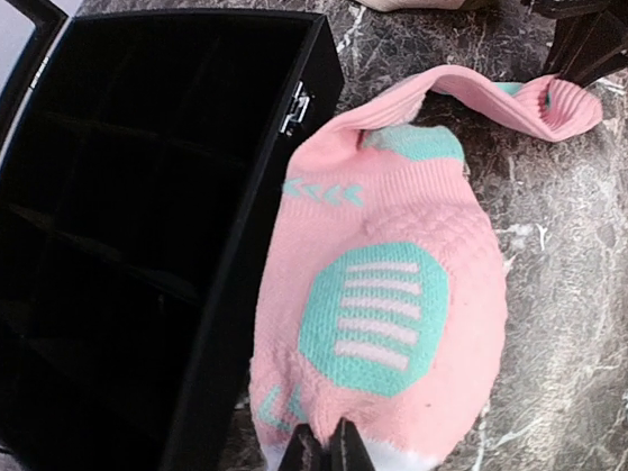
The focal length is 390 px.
- pixel <571, 156> range from camera: 22.2 cm
- pixel <75, 159> observed depth: 24.7 cm
- camera-to-pixel <408, 220> distance: 12.5 cm
- pixel <493, 65> z distance from camera: 24.5 cm
- pixel <38, 56> z-depth: 24.9 cm
- estimated depth of pixel <20, 145>: 25.1 cm
